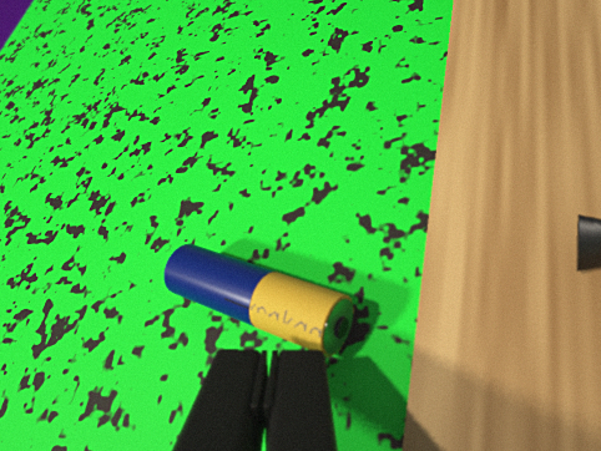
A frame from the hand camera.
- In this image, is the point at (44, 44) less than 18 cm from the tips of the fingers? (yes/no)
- No
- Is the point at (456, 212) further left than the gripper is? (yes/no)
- No
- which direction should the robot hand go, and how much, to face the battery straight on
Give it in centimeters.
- Left 0.3 cm, up 1.1 cm
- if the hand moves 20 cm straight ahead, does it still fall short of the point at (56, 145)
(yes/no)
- No
